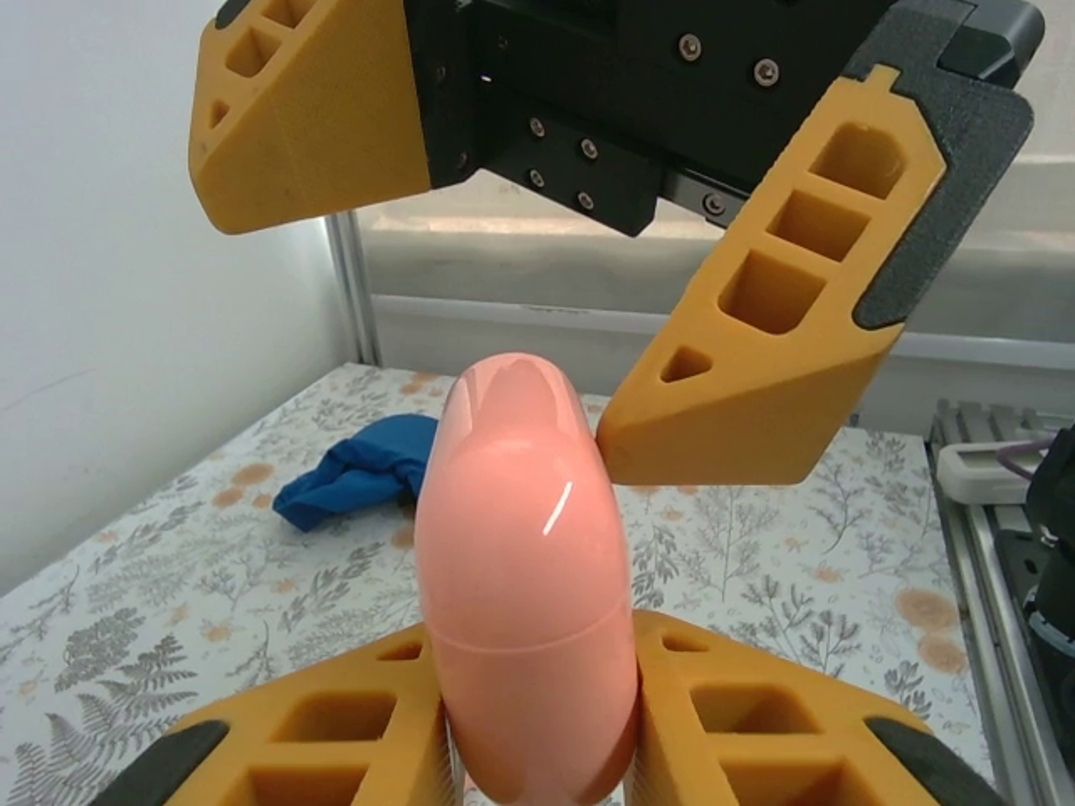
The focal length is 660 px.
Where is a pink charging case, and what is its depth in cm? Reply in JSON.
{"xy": [521, 546], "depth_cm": 5.9}
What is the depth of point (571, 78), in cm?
15.2
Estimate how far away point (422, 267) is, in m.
0.926
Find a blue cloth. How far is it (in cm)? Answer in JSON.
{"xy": [382, 460], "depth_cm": 59.0}
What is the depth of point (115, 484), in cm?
65.7
